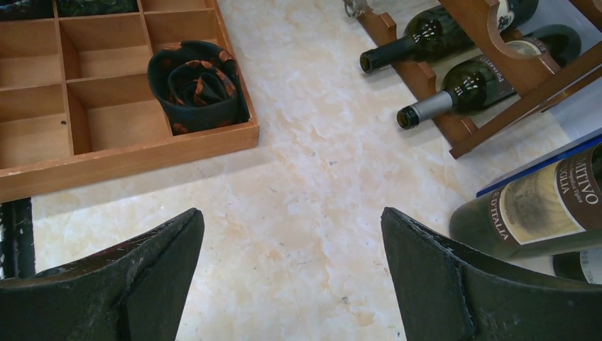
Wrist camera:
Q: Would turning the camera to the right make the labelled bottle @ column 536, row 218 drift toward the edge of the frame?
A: no
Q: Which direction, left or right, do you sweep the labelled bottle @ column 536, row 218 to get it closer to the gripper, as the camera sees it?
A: left
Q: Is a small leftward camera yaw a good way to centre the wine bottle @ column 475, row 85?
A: no
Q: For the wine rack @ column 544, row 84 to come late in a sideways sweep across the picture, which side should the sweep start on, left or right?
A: left
